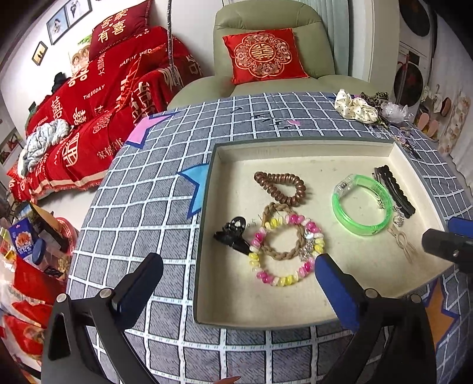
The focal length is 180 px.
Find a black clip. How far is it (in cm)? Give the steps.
Position in the image: (230, 234)
Edges: (230, 246), (244, 218)
Span in the image = √((244 - 230)² + (246 - 218)²) = 31 px
Real span ≈ 3.0 cm
Distance = focal length × real span / span in the image = 180 × 3.0 / 31 = 17.4 cm
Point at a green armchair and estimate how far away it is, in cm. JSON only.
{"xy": [321, 64], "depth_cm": 79.2}
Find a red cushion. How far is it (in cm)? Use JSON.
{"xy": [263, 55], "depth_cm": 72.1}
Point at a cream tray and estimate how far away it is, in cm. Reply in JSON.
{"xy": [230, 297], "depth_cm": 14.8}
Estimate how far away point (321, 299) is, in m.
0.13
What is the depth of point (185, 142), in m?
0.31
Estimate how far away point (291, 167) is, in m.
0.23
